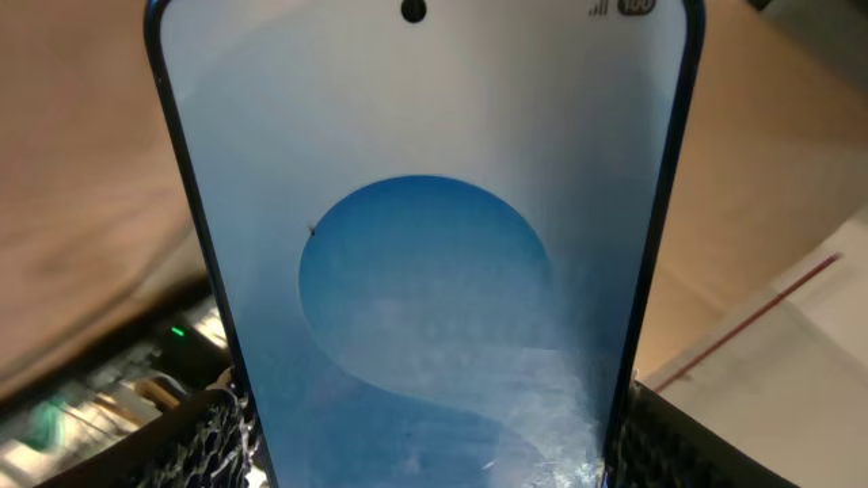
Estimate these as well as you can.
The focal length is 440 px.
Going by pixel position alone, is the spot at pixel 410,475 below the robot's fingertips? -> yes
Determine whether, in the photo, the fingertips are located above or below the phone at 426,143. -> below
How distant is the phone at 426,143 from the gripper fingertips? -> ~5.6 centimetres
